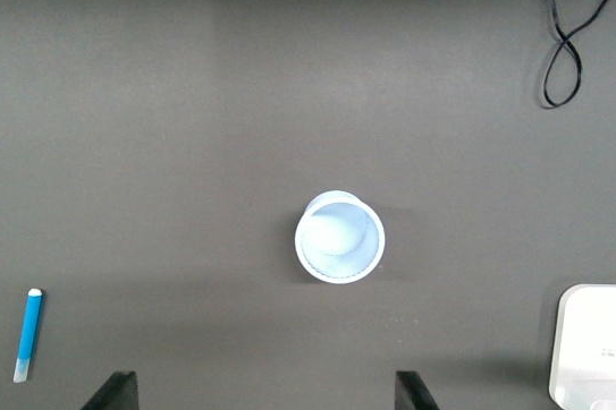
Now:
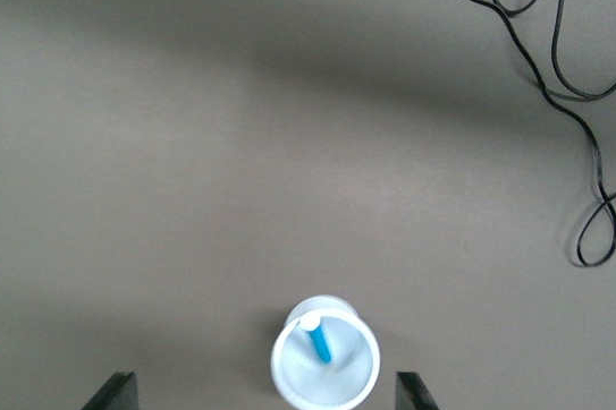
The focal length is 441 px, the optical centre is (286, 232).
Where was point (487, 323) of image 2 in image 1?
[475, 179]
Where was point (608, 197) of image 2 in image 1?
[566, 36]
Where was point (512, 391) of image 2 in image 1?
[507, 232]
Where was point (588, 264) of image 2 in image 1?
[557, 104]
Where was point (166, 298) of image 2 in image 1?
[196, 227]
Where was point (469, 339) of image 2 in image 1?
[461, 197]
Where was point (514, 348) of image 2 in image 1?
[503, 195]
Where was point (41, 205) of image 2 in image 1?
[69, 176]
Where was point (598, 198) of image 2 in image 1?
[557, 40]
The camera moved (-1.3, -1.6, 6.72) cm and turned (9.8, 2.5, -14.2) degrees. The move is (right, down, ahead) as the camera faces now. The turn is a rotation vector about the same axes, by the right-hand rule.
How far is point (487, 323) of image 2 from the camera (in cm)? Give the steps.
In image 1: (475, 179)
Lens distortion: small
Corrected for the turn = (475, 179) rotated by (-9.8, -2.5, 14.2) degrees = (451, 299)
Shift in x = 451 − 487 = -36 px
Pixels from centre = 451 − 286 = 165 px
Depth = (focal length × move right − pixels from centre × move ahead) ÷ shift = (441 × (-1.3) − 165 × 6.72) ÷ (-36) = (-573.3 − 1108.8) ÷ (-36) = -1682.1 ÷ (-36) = 46.7 cm
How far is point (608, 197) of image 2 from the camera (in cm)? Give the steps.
In image 1: (566, 36)
Lens distortion: small
Corrected for the turn = (566, 36) rotated by (-9.8, -2.5, 14.2) degrees = (556, 189)
Shift in x = 556 − 608 = -52 px
Pixels from centre = 556 − 286 = 270 px
Depth = (focal length × move right − pixels from centre × move ahead) ÷ shift = (441 × (-1.3) − 270 × 6.72) ÷ (-52) = (-573.3 − 1814.4) ÷ (-52) = -2387.7 ÷ (-52) = 45.9 cm
